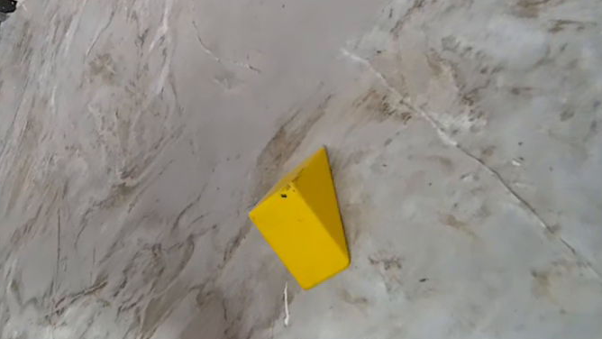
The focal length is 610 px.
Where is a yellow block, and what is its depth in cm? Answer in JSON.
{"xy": [294, 216], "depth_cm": 25.9}
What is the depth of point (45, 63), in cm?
66.2
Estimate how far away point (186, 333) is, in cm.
33.0
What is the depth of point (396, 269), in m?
0.239
